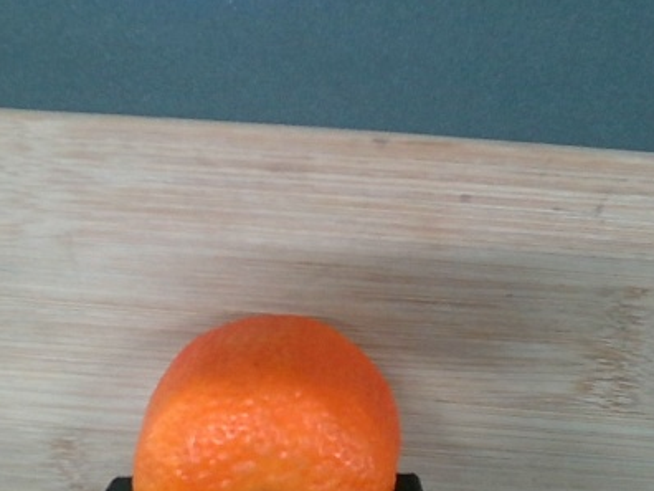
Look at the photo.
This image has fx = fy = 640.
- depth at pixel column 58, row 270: 17.7 centimeters
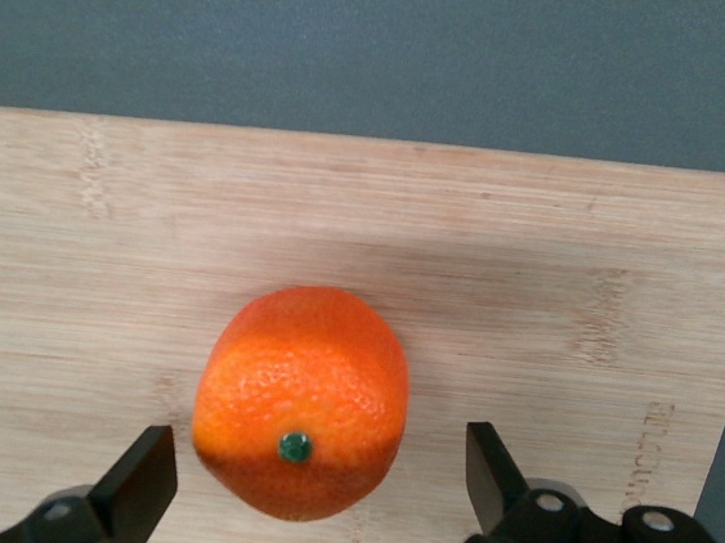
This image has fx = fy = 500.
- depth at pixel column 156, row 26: 16.7 centimeters
